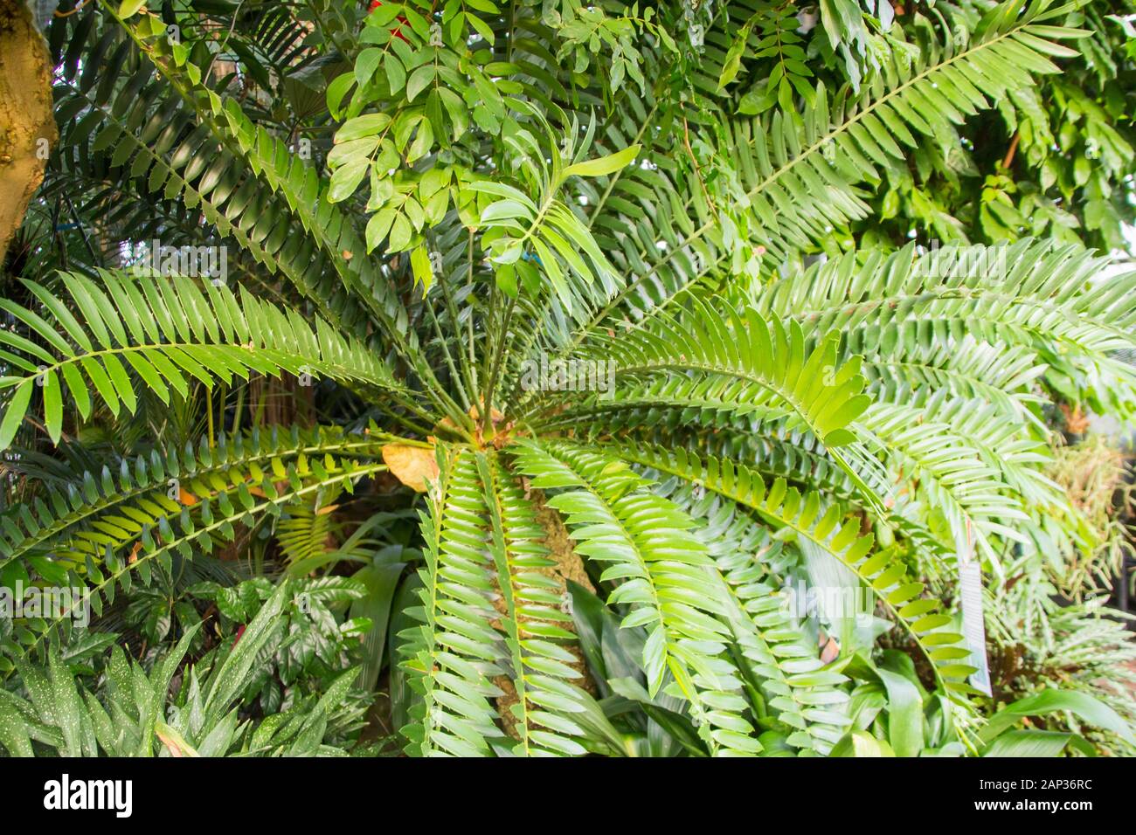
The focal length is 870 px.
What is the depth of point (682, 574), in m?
1.45
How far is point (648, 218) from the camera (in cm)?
213.9
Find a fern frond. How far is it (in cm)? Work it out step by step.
Location: (827, 541)
Edges: (626, 445), (973, 671)
Apparent size = √((973 − 626)² + (671 − 445)²) = 414 px
True size ≈ 85.0 cm
Depth = focal length × true size / apparent size = 870 × 85.0 / 414 = 178.6 cm
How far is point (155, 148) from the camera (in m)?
1.79
